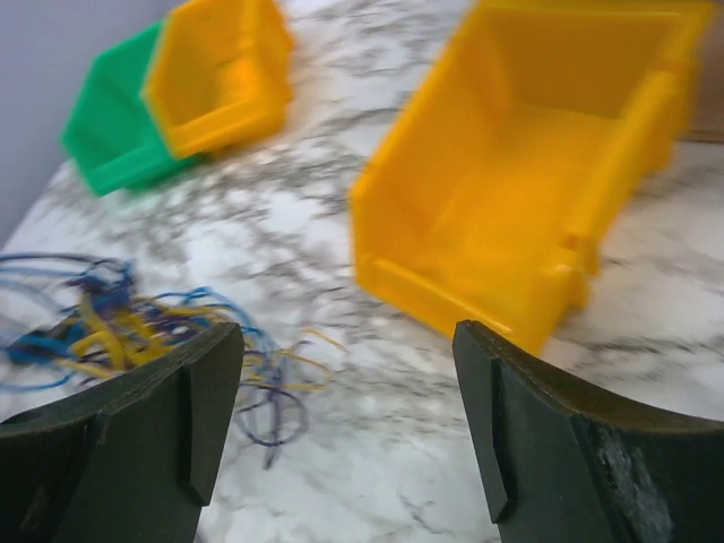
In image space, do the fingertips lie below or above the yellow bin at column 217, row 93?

below

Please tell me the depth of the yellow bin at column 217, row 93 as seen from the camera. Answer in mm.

496

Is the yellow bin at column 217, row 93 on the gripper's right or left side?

left

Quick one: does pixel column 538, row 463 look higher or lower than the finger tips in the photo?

lower

